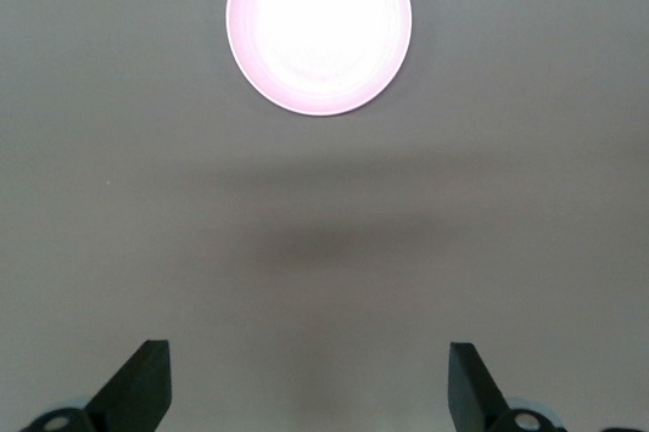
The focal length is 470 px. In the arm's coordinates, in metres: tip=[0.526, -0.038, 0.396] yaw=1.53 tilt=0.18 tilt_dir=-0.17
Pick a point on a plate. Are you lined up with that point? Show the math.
Plate: pixel (319, 17)
Spot straight below the gripper: (340, 135)
Error right in the picture ≈ -0.020 m
Error up in the picture ≈ 0.131 m
Picture right, in the arm's axes = (cos(yaw), sin(yaw)) = (cos(1.53), sin(1.53)) = (0.041, 0.999)
Picture up, in the arm's axes = (-sin(yaw), cos(yaw)) = (-0.999, 0.041)
Move = error right · picture right + error up · picture up = -0.020 · (0.041, 0.999) + 0.131 · (-0.999, 0.041) = (-0.132, -0.015) m
Target = tip + move = (0.526, -0.038) + (-0.132, -0.015) = (0.394, -0.053) m
Length of the move = √((-0.132)² + (-0.015)²) = 0.133 m
Lined up (within 0.02 m)? 0.133 ≥ 0.02, so no
